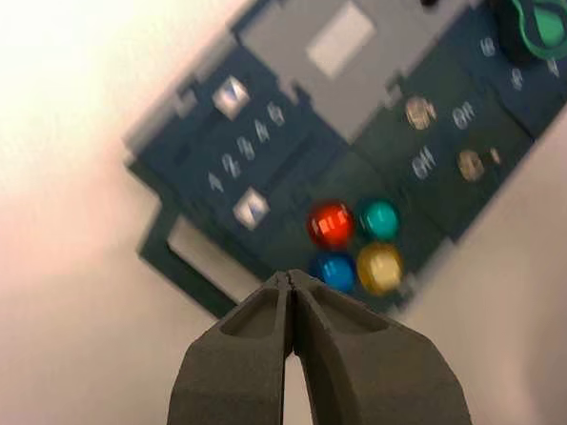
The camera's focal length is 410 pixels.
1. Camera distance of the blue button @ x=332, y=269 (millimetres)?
Roughly 272mm.
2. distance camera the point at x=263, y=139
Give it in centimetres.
Roughly 27.0cm.
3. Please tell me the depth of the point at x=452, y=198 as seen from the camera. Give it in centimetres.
Roughly 30.0cm.
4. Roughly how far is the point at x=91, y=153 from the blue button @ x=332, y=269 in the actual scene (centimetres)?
Roughly 21.3cm.
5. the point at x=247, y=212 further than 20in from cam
No.
